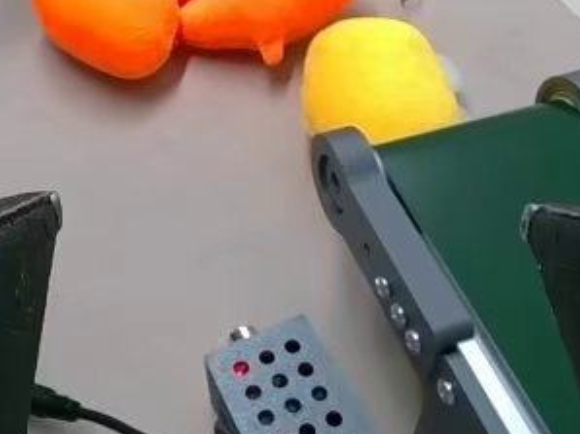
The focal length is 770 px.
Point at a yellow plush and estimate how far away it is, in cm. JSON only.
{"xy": [376, 78], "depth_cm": 33.6}
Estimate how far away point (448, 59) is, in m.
0.402
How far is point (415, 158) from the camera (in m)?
0.273
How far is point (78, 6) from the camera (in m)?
0.378
